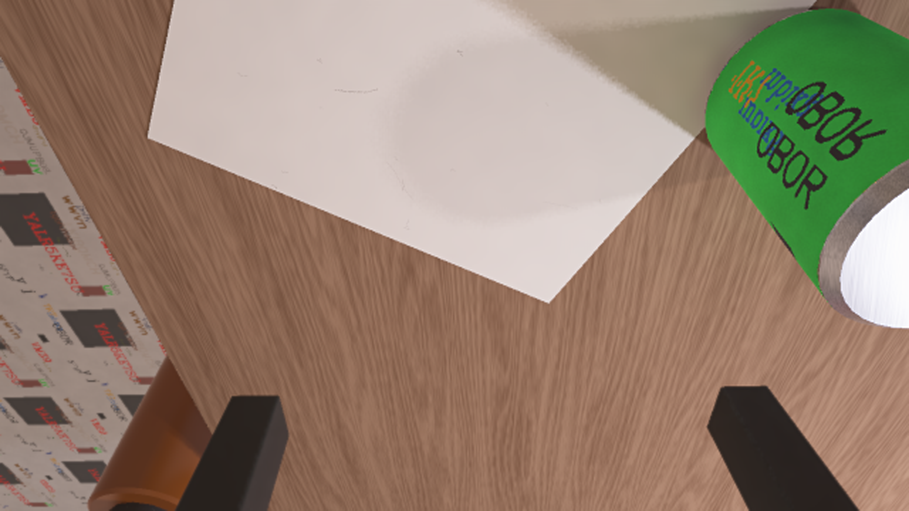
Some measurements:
Prompt: Side offset from my fingertips to the can in centimetres?
Response: The off-center distance of the can from the gripper centerline is 10.5 cm right.

Prompt: In the approach direction, what's the distance between the fingertips and the can in centimetres?
Response: To be level with the can, the gripper must still advance 7.8 cm.

Prompt: Robot self-check: advance 34 cm in gripper direction; still short of the point at 124,128? Return a boolean.
Response: false

Prompt: How deep is the point at 435,78 relative to the fingertips, in the gripper's pointing direction in centimetres?
Response: The approach depth from the fingertips to the point at 435,78 is about 16.5 cm.

Prompt: What's the distance to the point at 291,402 from the camera position in centimetres?
Response: From the viewpoint of this photo, the point at 291,402 is 38.9 cm away.

Prompt: How far is the point at 291,402 laterally from where the fingertips are in centimetres?
Response: Measured sideways from the fingers, the position of the point at 291,402 is 12.0 cm left.

